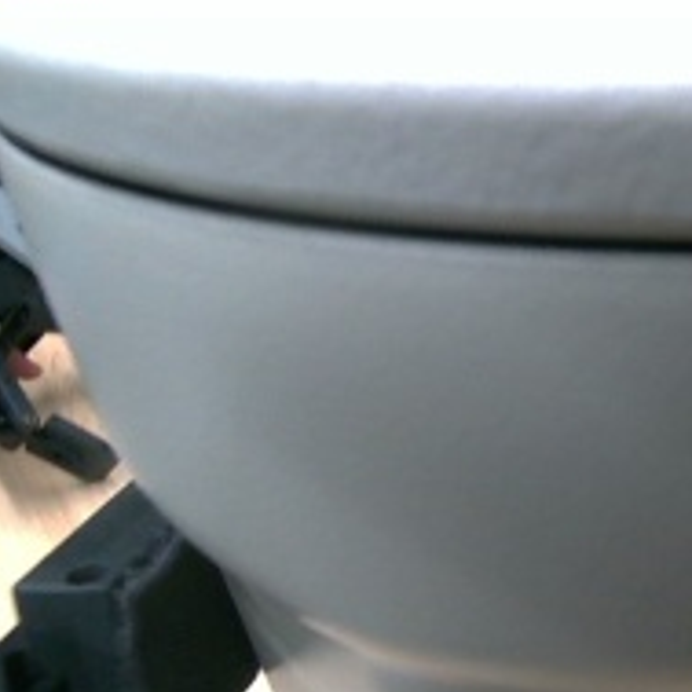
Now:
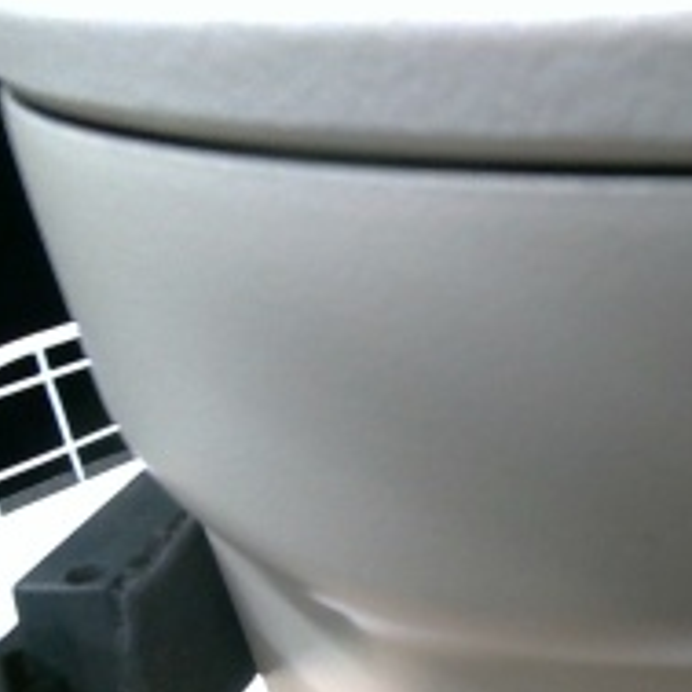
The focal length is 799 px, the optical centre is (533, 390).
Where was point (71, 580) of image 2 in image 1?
on the gripper
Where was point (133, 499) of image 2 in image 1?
on the gripper
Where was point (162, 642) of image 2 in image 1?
on the gripper
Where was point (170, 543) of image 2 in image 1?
on the gripper
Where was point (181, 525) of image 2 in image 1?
on the gripper
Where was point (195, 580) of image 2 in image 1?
on the gripper
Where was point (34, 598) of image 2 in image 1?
on the gripper
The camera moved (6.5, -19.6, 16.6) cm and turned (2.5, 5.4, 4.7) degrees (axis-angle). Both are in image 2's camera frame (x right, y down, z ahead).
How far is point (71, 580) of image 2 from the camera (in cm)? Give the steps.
In image 1: it moves with the camera, so can't triangulate
Depth: about 6.8 cm
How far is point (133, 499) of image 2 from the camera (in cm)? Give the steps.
In image 1: it moves with the camera, so can't triangulate
Depth: about 8.0 cm
